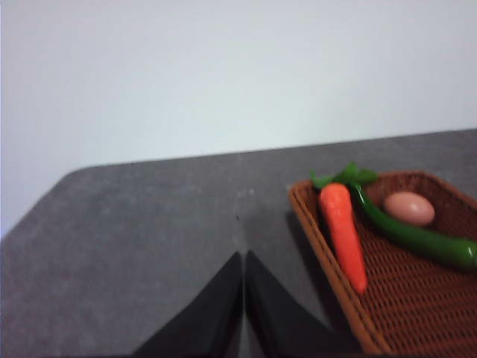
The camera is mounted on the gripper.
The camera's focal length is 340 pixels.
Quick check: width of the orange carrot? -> 29 mm
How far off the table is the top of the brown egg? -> 52 mm
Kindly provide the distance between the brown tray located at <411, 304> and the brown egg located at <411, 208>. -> 131 mm
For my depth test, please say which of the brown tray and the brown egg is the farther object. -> the brown egg
